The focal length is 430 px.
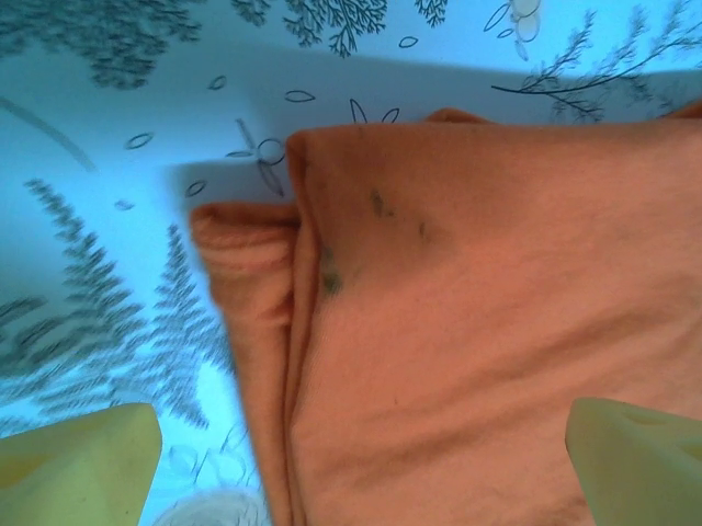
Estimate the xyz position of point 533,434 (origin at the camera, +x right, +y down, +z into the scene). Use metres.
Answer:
(0.074, 0.070, 0.175)

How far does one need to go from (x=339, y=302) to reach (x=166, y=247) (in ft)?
0.15

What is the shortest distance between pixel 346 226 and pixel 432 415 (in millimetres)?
84

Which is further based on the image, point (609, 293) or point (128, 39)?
point (609, 293)

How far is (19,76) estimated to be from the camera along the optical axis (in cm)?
8.1

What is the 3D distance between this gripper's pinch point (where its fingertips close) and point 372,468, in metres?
0.06

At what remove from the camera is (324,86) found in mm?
106

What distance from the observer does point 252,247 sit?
0.09m

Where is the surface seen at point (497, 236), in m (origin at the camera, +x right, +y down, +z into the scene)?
(0.039, -0.008, 0.117)

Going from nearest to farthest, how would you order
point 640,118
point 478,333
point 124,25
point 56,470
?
point 56,470
point 124,25
point 478,333
point 640,118

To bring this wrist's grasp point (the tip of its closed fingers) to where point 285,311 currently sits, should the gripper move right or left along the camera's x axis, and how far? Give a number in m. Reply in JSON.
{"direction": "left", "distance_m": 0.018}

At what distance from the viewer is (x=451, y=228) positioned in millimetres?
107

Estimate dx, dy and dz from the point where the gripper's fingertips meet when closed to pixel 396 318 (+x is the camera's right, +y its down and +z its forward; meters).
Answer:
(0.009, -0.020, 0.017)

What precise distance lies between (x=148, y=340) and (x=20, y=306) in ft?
0.09

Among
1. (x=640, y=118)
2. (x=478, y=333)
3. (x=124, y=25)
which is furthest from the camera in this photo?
(x=640, y=118)

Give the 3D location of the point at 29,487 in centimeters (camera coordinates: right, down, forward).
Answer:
(-4.6, 3.2, 6.0)

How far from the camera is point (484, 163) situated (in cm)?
10.9

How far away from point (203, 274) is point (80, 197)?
3.2 centimetres

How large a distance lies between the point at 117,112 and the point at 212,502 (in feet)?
0.39

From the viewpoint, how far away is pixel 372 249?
0.10 meters

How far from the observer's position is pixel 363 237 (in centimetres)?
9.4

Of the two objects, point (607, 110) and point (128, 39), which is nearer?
point (128, 39)

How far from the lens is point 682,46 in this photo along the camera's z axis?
0.514 ft

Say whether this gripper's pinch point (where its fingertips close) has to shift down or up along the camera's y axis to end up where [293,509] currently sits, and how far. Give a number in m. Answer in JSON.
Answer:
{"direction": "down", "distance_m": 0.047}

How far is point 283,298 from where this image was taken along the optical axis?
10.2 centimetres

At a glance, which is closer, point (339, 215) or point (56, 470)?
point (56, 470)

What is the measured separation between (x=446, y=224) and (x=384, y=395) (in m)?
0.06
